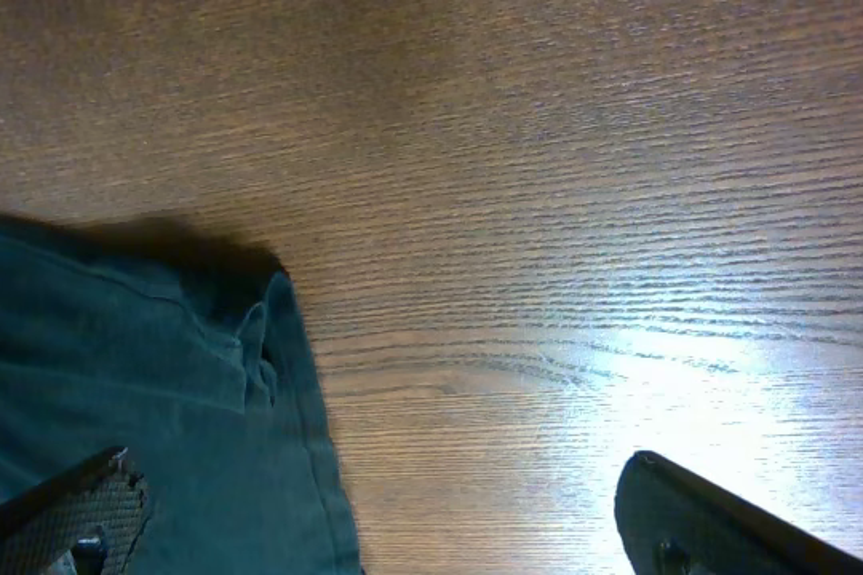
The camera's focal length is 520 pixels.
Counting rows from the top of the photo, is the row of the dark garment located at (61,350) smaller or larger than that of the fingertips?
smaller
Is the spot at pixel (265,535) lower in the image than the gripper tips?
yes
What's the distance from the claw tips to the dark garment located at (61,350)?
around 174mm
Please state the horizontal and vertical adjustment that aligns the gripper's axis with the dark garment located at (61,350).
130mm left, then 40mm down
